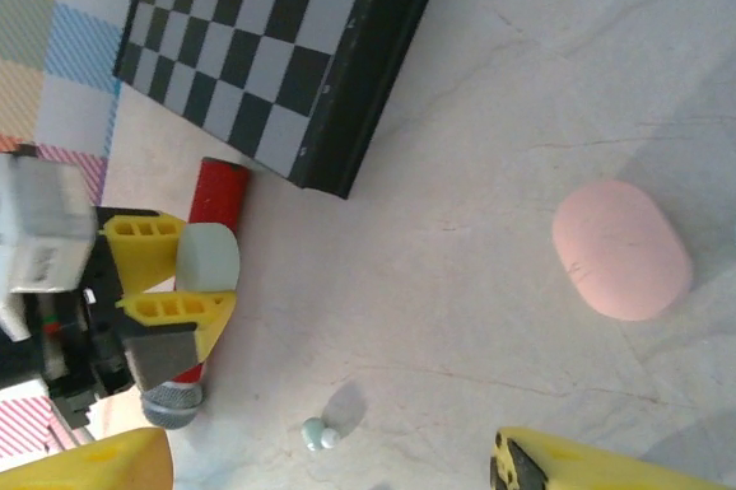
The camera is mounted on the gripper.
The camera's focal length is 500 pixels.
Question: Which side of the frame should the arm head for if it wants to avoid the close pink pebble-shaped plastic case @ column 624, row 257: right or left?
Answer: left

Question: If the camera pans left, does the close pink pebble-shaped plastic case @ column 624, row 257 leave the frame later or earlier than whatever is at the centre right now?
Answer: earlier

